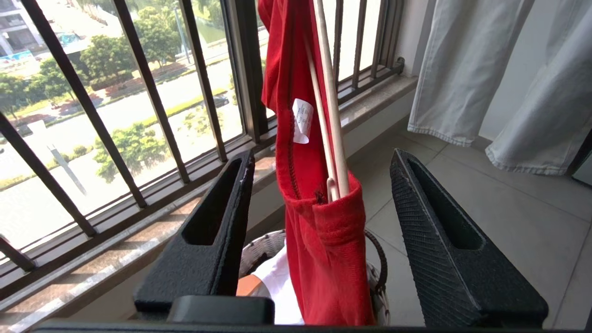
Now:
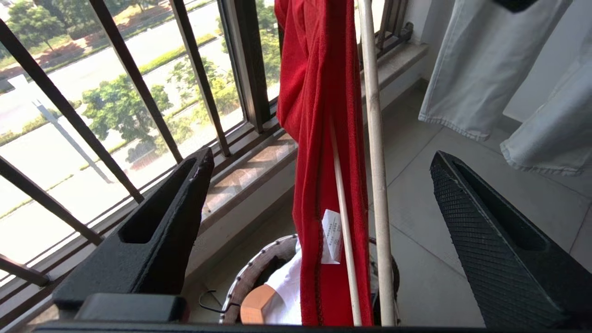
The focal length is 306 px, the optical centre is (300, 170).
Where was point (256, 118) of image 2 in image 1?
[254, 130]
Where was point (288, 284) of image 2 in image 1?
[274, 275]
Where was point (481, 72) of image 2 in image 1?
[460, 80]
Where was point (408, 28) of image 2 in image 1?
[399, 62]
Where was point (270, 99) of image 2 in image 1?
[268, 116]
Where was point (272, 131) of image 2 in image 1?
[268, 143]
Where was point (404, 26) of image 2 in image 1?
[396, 60]
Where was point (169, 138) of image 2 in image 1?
[170, 135]
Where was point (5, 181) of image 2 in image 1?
[13, 155]
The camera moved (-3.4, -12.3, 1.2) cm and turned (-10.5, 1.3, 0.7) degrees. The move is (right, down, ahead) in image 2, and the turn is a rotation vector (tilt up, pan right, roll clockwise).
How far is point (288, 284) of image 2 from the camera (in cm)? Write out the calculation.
Same point in image 1: (274, 275)
Lens distortion: small
With the camera's turn undone = (274, 275) rotated by (10.5, -1.3, -0.7) degrees = (269, 216)
Disparity in y = 216 - 284 = -68 px
Pixels from centre = 216 - 170 = 46 px
Depth = (focal length × move down - pixels from centre × move ahead) / disparity = (306 × (-12.3) - 46 × 1.2) / (-68) = (-3763.8 - 55.2) / (-68) = -3819 / (-68) = 56.2 cm
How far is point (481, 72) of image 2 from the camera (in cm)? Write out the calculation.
Same point in image 1: (460, 80)
Lens distortion: small
With the camera's turn undone = (460, 80) rotated by (10.5, -1.3, -0.7) degrees = (461, 14)
Disparity in y = 14 - 72 = -58 px
Pixels from centre = 14 - 170 = -156 px
Depth = (focal length × move down - pixels from centre × move ahead) / disparity = (306 × (-12.3) - (-156) × 1.2) / (-58) = (-3763.8 - (-187.2)) / (-58) = -3576.6 / (-58) = 61.7 cm
